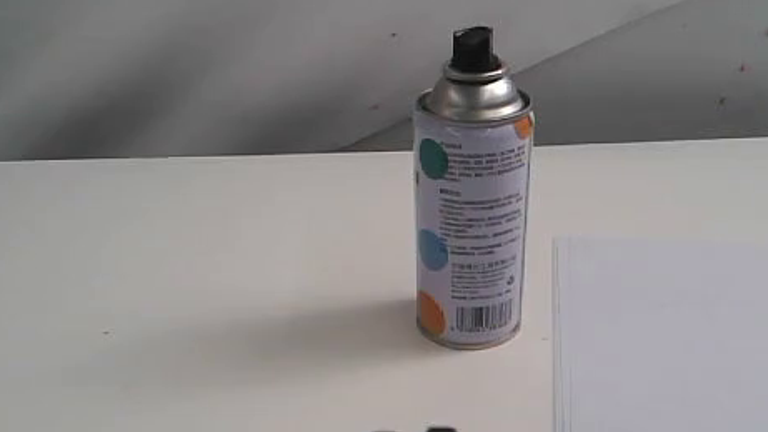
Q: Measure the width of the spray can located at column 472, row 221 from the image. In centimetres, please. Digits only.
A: 5.7
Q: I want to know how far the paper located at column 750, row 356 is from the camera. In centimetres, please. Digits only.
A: 44.4
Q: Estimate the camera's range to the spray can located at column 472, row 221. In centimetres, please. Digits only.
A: 41.0
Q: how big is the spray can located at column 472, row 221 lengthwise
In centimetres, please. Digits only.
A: 16.9
